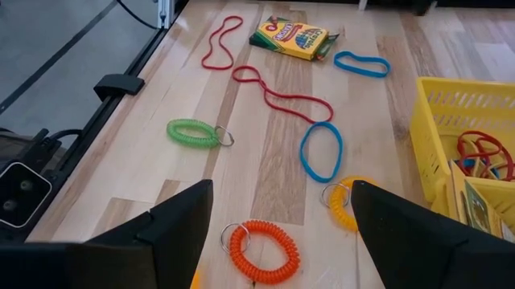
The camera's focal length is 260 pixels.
Question: Turn the image a quarter turn anticlockwise: which of the orange coil near column 263, row 276 or the green coil near column 203, row 143 is then nearer the right-hand edge?
Answer: the orange coil

Question: Suppose the image is a map with north at the bottom. Is the orange coil near column 263, row 276 north of the green coil near column 203, row 143?
Answer: yes

